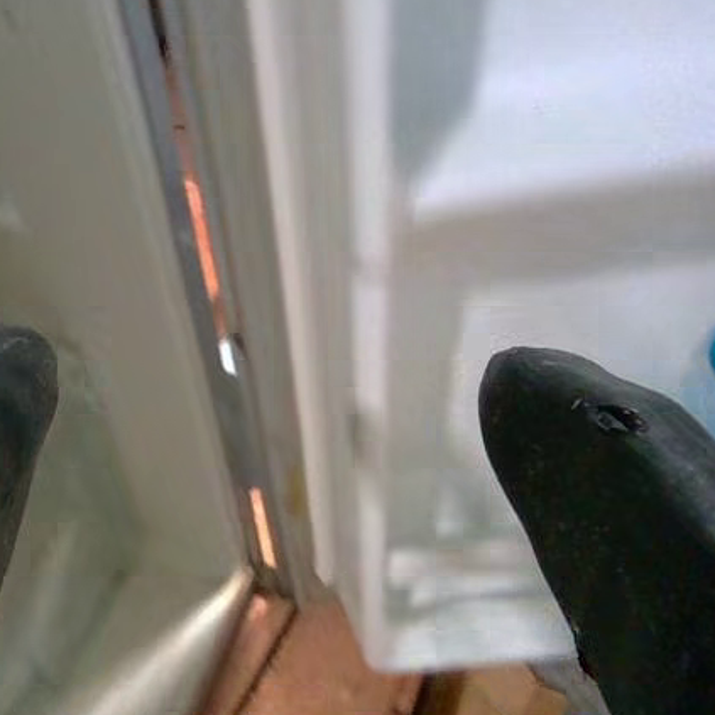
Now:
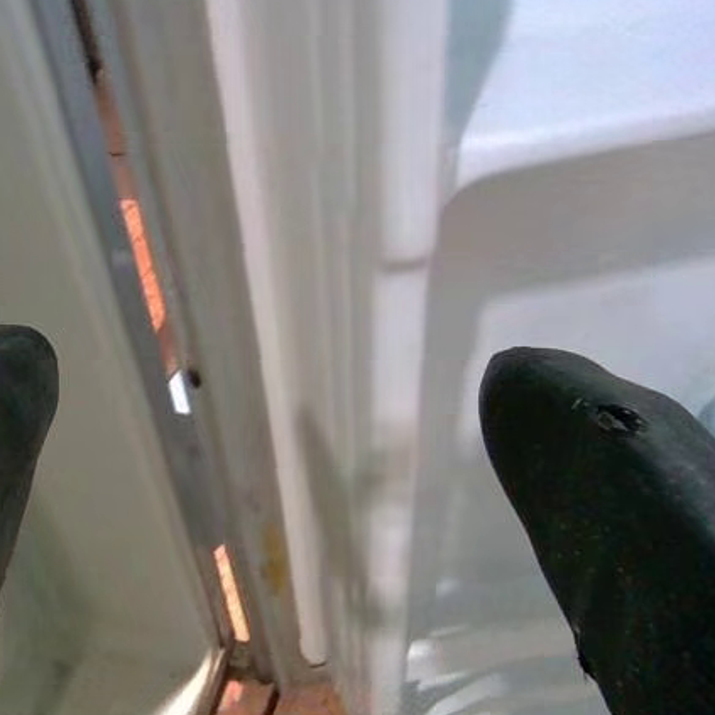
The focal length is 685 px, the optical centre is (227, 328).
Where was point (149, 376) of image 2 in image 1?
[204, 338]
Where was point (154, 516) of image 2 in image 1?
[202, 453]
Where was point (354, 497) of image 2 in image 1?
[346, 438]
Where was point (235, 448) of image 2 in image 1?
[268, 401]
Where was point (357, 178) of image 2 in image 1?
[342, 222]
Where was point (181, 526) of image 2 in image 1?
[223, 463]
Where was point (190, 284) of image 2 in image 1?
[239, 273]
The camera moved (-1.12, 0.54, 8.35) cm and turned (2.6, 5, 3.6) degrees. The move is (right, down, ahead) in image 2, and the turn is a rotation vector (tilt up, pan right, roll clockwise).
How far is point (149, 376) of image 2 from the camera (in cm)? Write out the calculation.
Match in image 1: (204, 338)
Lens distortion: small
With the camera's turn undone = (204, 338) rotated by (-2.6, -5, -3.6) degrees = (145, 373)
Shift in x = 145 - 149 = -4 px, too small to triangulate
Depth ~ 30.6 cm
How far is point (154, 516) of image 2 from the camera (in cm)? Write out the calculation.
Match in image 1: (202, 453)
Lens distortion: small
With the camera's turn undone = (202, 453) rotated by (-2.6, -5, -3.6) degrees = (150, 490)
Shift in y = 490 - 516 = -26 px
Pixels from centre = 490 - 328 = 162 px
Depth = (focal length * move down - pixels from centre * move ahead) / shift = (685 * 0.54 - 162 * 8.35) / (-26) = (369.9 - 1352.7) / (-26) = -982.8 / (-26) = 37.8 cm
